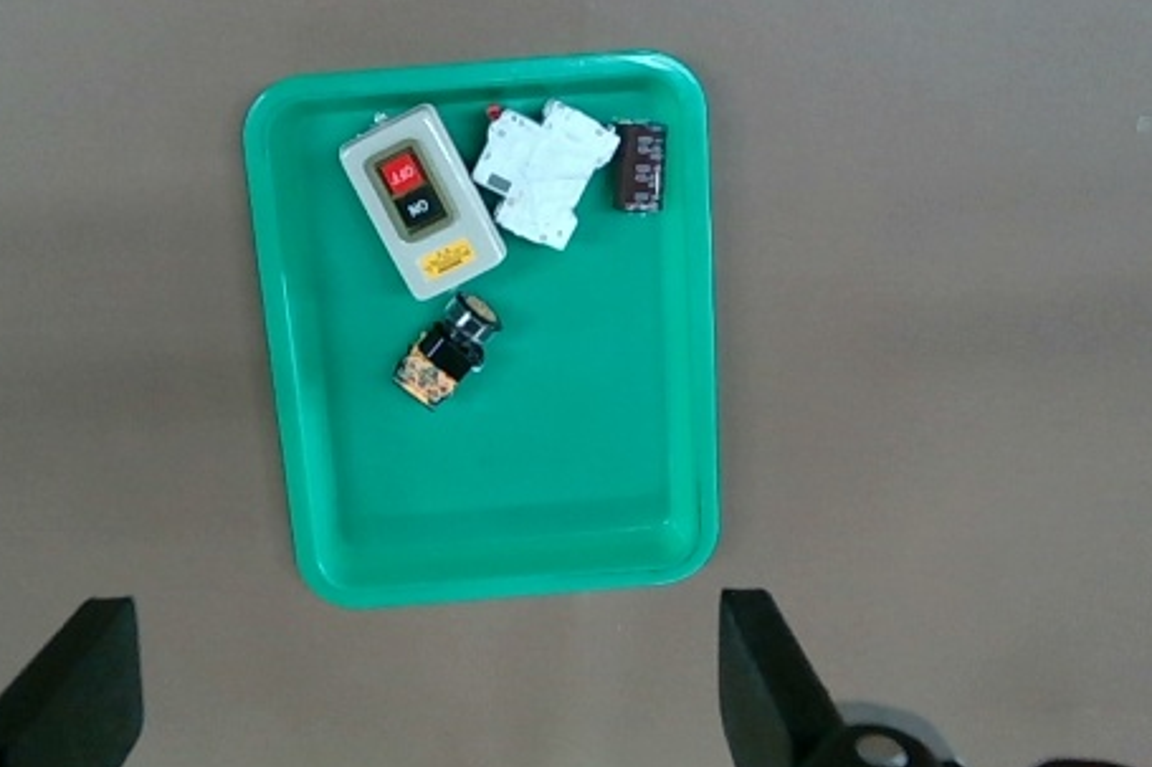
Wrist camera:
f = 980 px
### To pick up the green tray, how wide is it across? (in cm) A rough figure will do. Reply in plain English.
From the image, the width of the green tray is estimated at 27 centimeters.

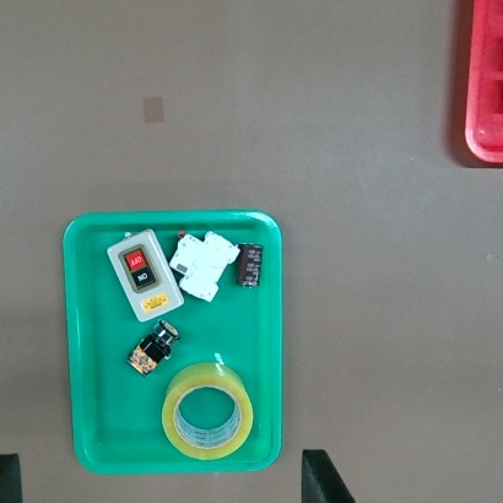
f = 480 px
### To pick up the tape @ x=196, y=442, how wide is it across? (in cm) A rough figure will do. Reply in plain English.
From the image, the width of the tape @ x=196, y=442 is estimated at 11 centimeters.

